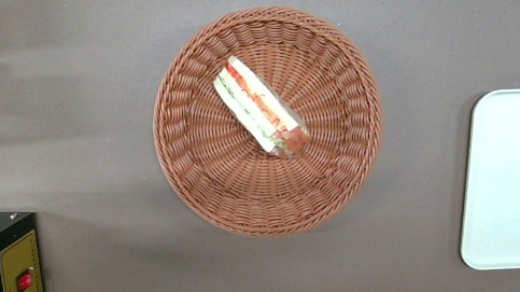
[INFO] the basket - width (millimeters): 291
[INFO] the sandwich camera distance (millimeters): 486
[INFO] the basket camera depth (millimeters): 587
